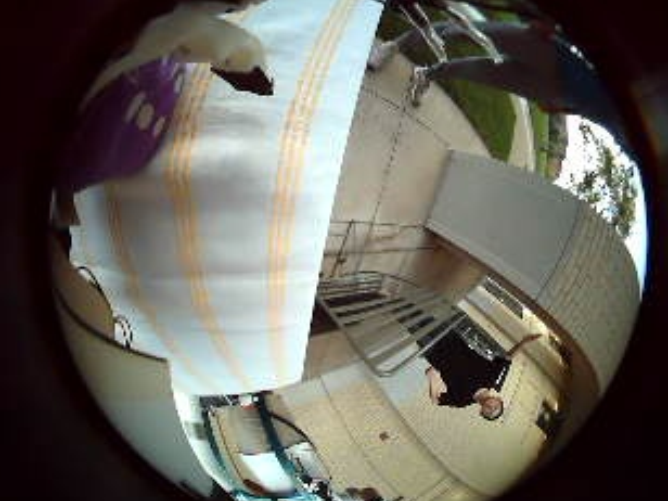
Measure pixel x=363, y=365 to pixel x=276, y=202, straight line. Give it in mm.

They're about 3501mm apart.

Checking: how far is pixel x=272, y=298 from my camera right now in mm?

137mm.

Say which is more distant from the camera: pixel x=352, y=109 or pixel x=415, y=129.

Pixel x=415, y=129.

